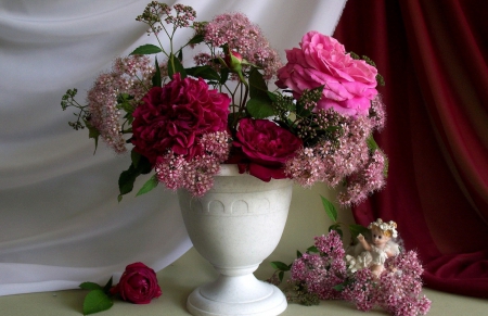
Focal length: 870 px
Work out how far the green leaf located at column 132, row 174 is from the camera's viewpoint. Roughly is fine. Use a full sentence. Relative to the camera, the green leaf located at column 132, row 174 sits at a depth of 840 millimetres.
Tell me the distance from the viewpoint to the rose bud located at column 138, row 285. Roughly is fine. Use a full sentence. The estimated depth of the rose bud located at column 138, row 285 from the camera is 898 millimetres.
What's the length of the vector from the cherub figurine located at column 375, row 248 to the pink blossom cluster located at column 111, row 92? Roughly is fine. Use a full sentence. From the cherub figurine located at column 375, row 248 to the pink blossom cluster located at column 111, row 92 it is 314 millimetres.
I'd like to know the distance between the green leaf located at column 132, row 174 and the pink rose located at column 330, row 75. Roughly is fine. Use a full sentence. The estimated distance from the pink rose located at column 330, row 75 to the green leaf located at column 132, row 174 is 211 millimetres.
Pixel column 54, row 216 is how far from the camera? Roughly is fine. Use a full sentence. Relative to the camera, pixel column 54, row 216 sits at a depth of 1055 millimetres.
How far is pixel column 156, row 256 from where the picture was taken? Roughly is fine. Use a full sentence. Along the camera's viewing axis, pixel column 156, row 256 is 1019 millimetres out.
How much extra depth does the cherub figurine located at column 375, row 248 have over pixel column 161, row 151? Roughly is fine. Use a full sentence. The additional distance from the camera to the cherub figurine located at column 375, row 248, beyond pixel column 161, row 151, is 128 millimetres.
